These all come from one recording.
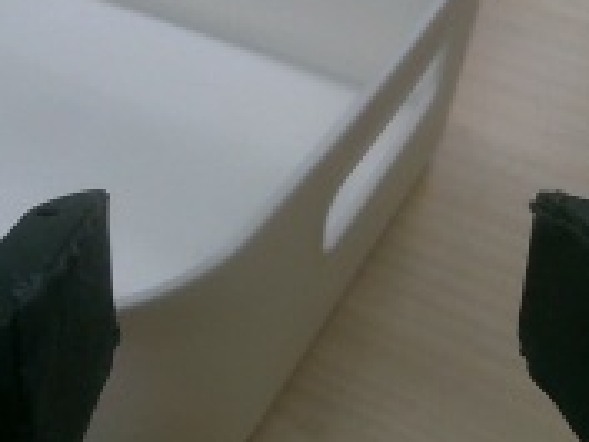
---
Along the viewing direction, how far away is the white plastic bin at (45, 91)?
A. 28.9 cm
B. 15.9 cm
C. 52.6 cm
A
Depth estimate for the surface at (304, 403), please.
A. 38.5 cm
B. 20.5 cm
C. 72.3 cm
B
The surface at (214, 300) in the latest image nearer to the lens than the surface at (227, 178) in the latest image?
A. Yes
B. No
A
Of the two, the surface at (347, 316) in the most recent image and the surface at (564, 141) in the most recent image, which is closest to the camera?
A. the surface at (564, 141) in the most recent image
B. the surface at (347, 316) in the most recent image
B
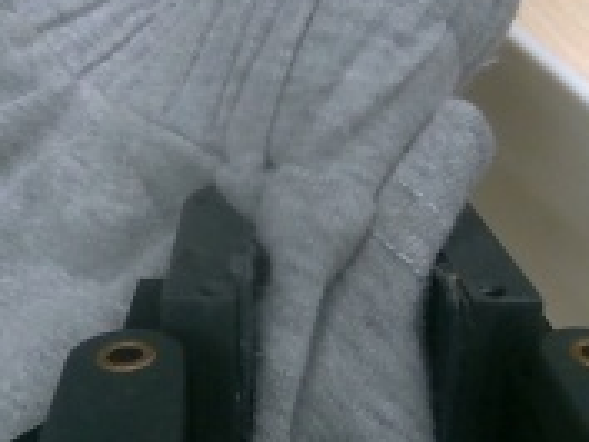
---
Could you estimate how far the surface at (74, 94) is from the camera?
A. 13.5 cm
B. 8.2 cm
A
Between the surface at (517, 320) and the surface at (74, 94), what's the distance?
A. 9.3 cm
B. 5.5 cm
A
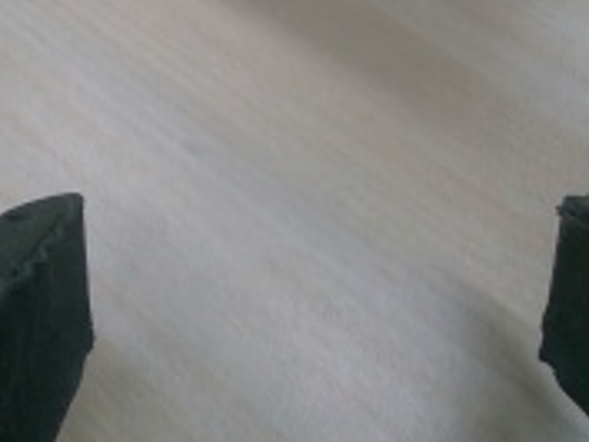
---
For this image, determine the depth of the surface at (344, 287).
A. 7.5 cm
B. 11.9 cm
B
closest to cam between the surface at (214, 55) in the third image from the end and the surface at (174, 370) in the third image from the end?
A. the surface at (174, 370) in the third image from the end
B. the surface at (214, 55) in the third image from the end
A
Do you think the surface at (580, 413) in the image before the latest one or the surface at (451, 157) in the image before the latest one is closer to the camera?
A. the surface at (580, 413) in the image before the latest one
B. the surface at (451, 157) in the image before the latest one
A
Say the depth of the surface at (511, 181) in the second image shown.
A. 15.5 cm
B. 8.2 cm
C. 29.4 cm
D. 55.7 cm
A
